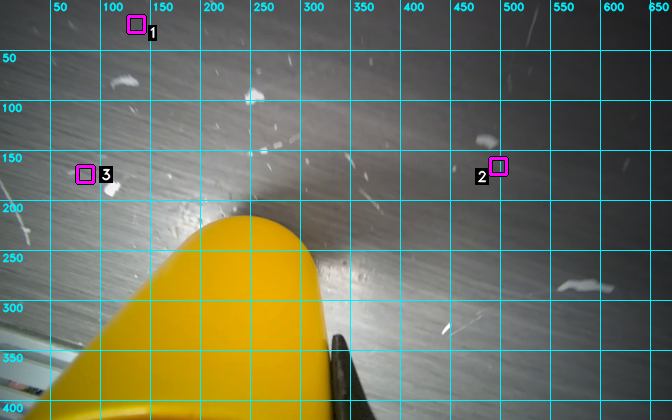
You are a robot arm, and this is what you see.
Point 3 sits 14 cm from the camera.
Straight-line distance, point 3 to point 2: 24 cm.
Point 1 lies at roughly 12 cm from the camera.
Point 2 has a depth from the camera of 13 cm.
